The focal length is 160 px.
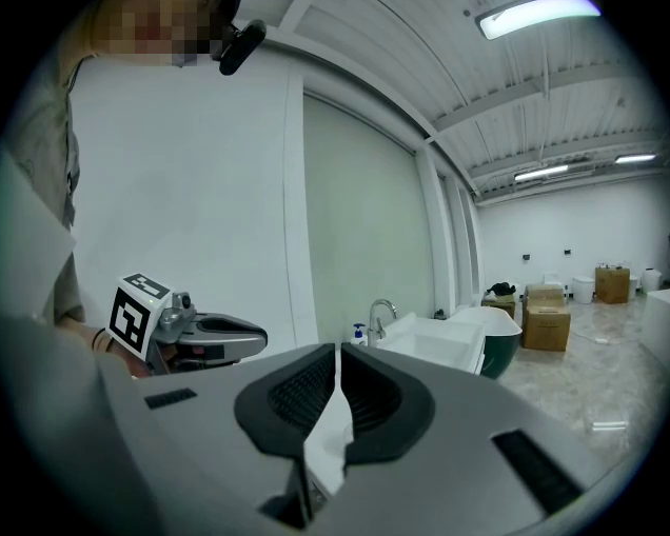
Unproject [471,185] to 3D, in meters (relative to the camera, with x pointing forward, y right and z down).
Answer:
(2.627, 3.009, -1.820)

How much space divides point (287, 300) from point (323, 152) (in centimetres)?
92.5

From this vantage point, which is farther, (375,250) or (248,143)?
(375,250)

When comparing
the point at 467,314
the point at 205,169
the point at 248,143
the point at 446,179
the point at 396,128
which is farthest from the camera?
the point at 446,179

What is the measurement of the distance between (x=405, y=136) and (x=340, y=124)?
92.9cm

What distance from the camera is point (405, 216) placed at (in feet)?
4.456

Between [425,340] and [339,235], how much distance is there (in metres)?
0.770

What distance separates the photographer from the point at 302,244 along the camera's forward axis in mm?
606

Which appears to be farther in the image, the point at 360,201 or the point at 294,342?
the point at 360,201

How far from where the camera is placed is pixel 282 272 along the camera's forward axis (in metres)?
0.556

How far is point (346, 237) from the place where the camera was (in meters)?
0.927

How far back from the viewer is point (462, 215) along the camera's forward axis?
84.89 inches

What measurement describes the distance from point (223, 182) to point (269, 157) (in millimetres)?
213

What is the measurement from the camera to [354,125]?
1.090 metres

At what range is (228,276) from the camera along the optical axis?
17.79 inches

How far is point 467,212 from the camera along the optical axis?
2.606m

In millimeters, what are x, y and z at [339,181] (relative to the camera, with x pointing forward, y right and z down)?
(937, 29, -549)

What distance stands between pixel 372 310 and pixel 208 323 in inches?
25.08

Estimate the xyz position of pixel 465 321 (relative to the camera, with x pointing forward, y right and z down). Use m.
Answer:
(1.359, 1.376, 0.572)

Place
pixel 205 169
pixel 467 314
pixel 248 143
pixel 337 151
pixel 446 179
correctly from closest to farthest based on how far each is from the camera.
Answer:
pixel 205 169, pixel 248 143, pixel 337 151, pixel 467 314, pixel 446 179

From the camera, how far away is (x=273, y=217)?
546 millimetres

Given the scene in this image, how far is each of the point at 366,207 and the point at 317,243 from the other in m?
0.486

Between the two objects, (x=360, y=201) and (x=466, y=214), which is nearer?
(x=360, y=201)
